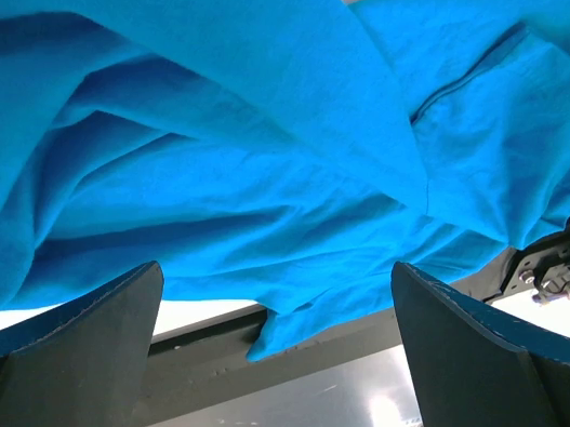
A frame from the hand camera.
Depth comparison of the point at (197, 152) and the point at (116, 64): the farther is the point at (197, 152).
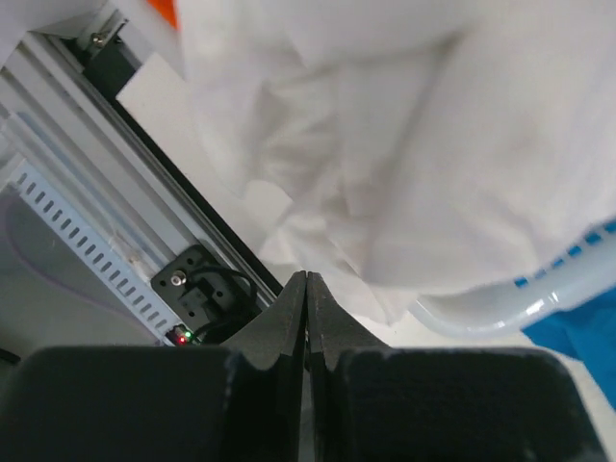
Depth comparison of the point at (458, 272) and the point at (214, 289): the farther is the point at (214, 289).
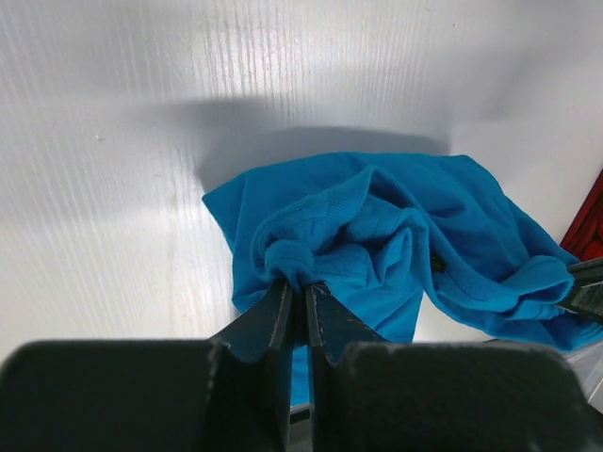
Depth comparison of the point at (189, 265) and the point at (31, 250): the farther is the point at (189, 265).
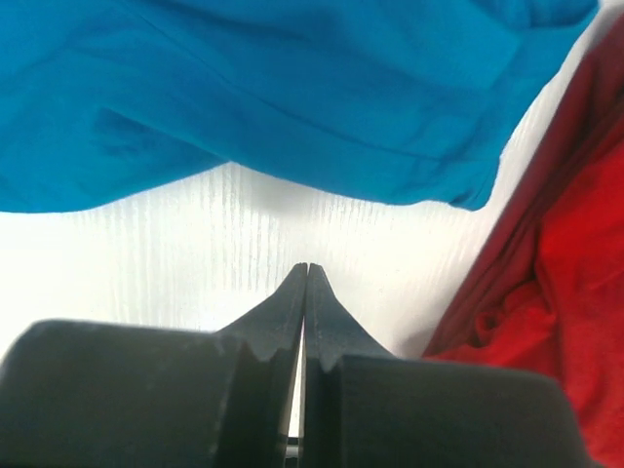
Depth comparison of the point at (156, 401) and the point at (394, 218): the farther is the point at (394, 218).
